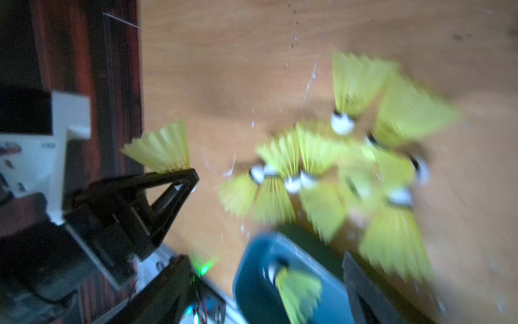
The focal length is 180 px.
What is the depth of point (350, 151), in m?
0.23
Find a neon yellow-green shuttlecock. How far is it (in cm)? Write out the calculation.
Position in the image: (299, 287)
Opposite edges: (277, 289), (316, 306)
Span in pixels = √((316 − 277)² + (306 − 289)²) = 43 px
Actual span ≈ 6.4 cm
Depth = focal length × actual span ÷ span in pixels = 180 × 6.4 ÷ 43 = 26.8 cm
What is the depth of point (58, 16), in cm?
39.2
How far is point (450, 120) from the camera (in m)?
0.17
